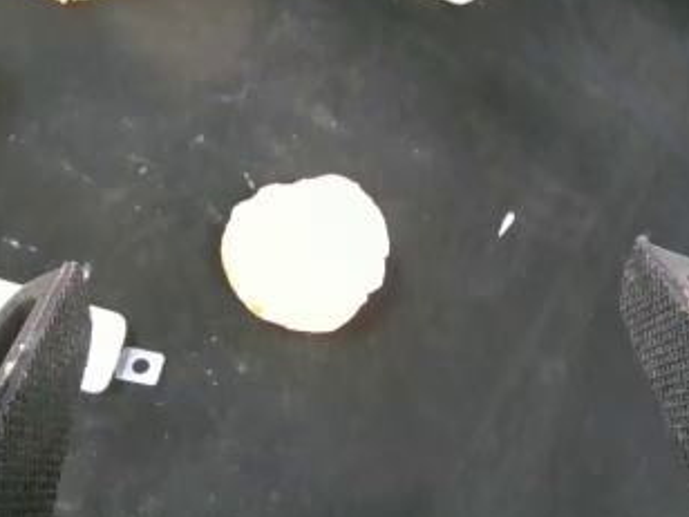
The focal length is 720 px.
Q: How far into the scene is the point at column 220, row 70, counting from the camera?
[A] 0.423 m
[B] 0.779 m
A: [A] 0.423 m
Q: How far does the camera sit from the point at column 189, row 334?
[A] 0.337 m
[B] 0.173 m
A: [A] 0.337 m
Q: So how far away from us is the point at column 79, row 204 in this picture?
[A] 0.628 m
[B] 0.112 m
[C] 0.199 m
[D] 0.354 m
A: [D] 0.354 m
Q: Can you tell how far the point at column 661, row 182 is from the camera?
[A] 0.478 m
[B] 0.850 m
[C] 1.510 m
A: [A] 0.478 m
Q: Guess how far the point at column 74, row 497 is from the lens.
[A] 0.286 m
[B] 0.696 m
[C] 0.446 m
A: [A] 0.286 m
Q: Depth estimate for the point at column 177, row 191, please.
[A] 0.791 m
[B] 3.545 m
[C] 0.374 m
[D] 1.675 m
A: [C] 0.374 m
Q: Range to the point at column 276, row 343?
[A] 0.492 m
[B] 0.173 m
[C] 0.246 m
[D] 0.348 m
A: [D] 0.348 m
